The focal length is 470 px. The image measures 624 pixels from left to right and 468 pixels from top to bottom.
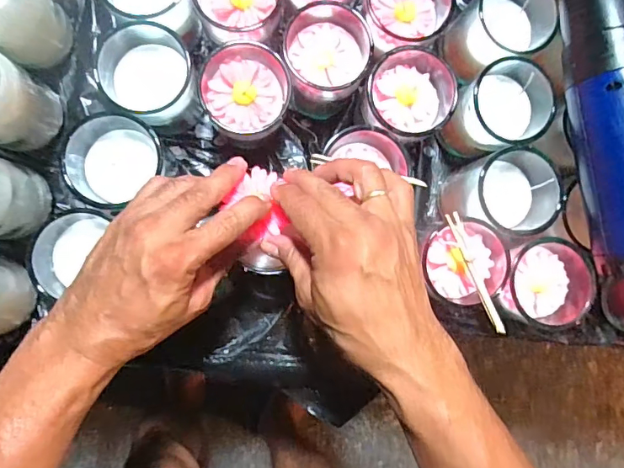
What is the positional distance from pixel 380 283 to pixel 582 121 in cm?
21.1

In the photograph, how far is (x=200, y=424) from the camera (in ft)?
3.637

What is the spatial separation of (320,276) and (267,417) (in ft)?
3.206

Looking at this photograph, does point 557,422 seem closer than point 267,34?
No

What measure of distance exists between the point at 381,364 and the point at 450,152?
255mm

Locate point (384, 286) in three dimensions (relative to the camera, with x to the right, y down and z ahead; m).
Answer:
(0.043, 0.031, 0.282)

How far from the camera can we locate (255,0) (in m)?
0.381

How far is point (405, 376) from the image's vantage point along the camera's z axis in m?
0.283

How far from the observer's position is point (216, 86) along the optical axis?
1.238 ft

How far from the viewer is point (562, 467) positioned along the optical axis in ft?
4.016

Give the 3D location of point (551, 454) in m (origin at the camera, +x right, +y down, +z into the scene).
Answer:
(0.607, 0.557, 1.212)

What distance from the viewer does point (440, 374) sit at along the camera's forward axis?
286mm

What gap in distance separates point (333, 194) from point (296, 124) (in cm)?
16.3

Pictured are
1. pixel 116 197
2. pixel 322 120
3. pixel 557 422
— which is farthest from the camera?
pixel 557 422

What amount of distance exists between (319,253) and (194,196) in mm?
95

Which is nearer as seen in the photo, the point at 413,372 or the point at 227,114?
the point at 413,372

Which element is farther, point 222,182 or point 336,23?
point 336,23

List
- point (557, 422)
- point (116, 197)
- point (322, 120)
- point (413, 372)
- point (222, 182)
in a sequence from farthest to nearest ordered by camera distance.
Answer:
point (557, 422)
point (322, 120)
point (116, 197)
point (222, 182)
point (413, 372)

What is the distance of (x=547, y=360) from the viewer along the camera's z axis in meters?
1.198

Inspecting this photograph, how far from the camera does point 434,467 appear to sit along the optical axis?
0.285m

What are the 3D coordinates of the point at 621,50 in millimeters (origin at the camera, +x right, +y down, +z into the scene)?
(221, -132, 331)

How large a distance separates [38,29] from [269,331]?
32.4 centimetres

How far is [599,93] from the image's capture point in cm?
33.7
